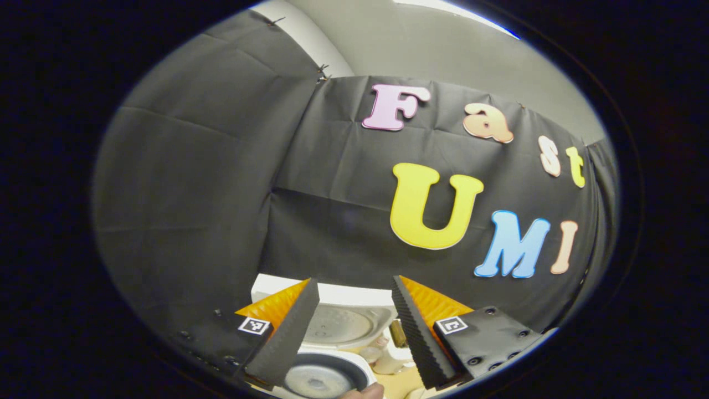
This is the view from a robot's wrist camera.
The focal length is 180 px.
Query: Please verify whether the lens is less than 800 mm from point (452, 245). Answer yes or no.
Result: Yes.
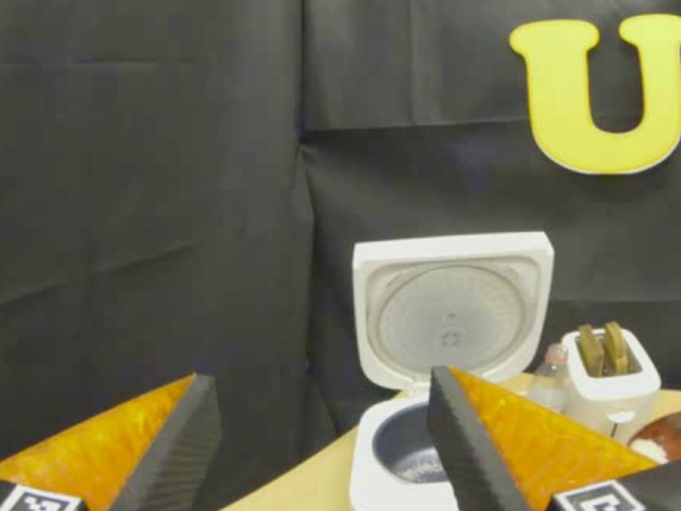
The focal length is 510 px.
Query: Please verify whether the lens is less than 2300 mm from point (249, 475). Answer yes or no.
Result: Yes.
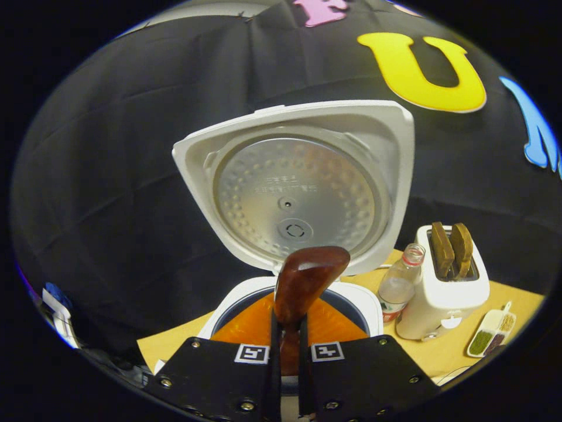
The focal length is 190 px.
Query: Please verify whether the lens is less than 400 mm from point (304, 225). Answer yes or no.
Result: Yes.
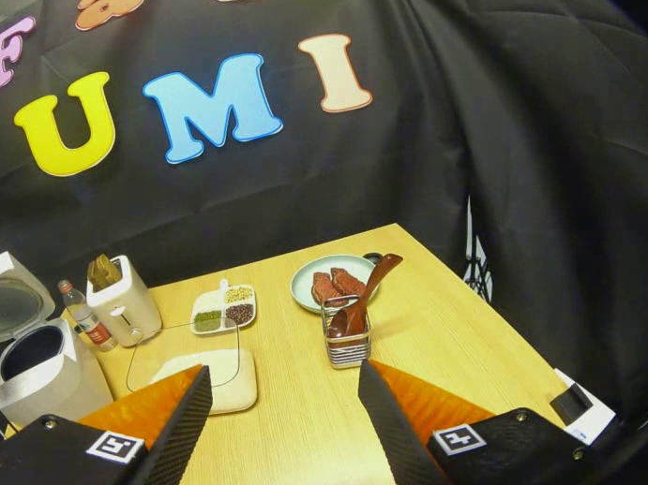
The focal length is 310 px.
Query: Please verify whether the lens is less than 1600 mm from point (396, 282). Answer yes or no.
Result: Yes.
